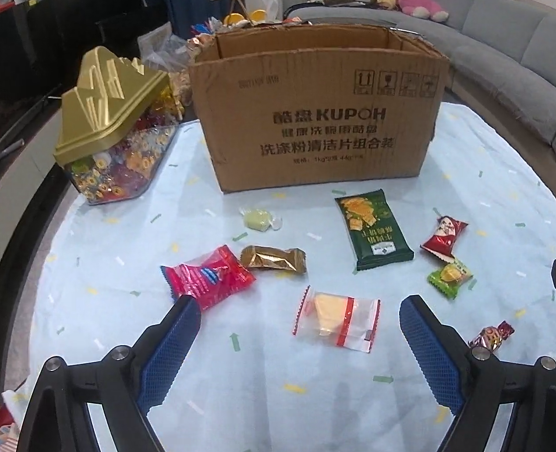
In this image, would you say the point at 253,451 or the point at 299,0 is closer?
the point at 253,451

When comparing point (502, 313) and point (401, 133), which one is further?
point (401, 133)

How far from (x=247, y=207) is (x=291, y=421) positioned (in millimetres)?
204

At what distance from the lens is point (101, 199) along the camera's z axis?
30.9 centimetres

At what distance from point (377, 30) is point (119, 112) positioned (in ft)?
1.092

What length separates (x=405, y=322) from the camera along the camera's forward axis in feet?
0.327

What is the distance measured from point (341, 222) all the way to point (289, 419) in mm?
179

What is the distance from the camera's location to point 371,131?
0.763 feet

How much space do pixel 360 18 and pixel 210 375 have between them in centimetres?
200.5

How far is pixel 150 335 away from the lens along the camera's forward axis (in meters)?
0.081

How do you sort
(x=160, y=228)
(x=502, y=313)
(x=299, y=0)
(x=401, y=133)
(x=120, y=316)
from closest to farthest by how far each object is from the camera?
(x=502, y=313) → (x=120, y=316) → (x=401, y=133) → (x=160, y=228) → (x=299, y=0)

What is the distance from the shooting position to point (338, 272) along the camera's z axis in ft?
0.722

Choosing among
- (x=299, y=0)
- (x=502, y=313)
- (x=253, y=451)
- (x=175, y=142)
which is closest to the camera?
(x=253, y=451)

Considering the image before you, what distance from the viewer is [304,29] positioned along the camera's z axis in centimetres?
26.7

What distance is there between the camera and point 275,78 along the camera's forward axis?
0.631 feet

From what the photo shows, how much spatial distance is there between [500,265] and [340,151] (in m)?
0.199

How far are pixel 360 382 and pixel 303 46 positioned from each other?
0.359 m

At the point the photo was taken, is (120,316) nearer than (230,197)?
Yes

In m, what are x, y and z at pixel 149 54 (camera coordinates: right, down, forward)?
(-0.263, -0.335, 0.411)

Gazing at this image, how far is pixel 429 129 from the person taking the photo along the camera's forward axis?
22.7 cm

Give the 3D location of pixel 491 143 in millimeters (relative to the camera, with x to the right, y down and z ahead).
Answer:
(337, -132, 315)

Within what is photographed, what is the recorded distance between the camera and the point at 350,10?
55.00 inches

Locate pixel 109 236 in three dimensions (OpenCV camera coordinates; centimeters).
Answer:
(-20.0, 1.2, 27.5)
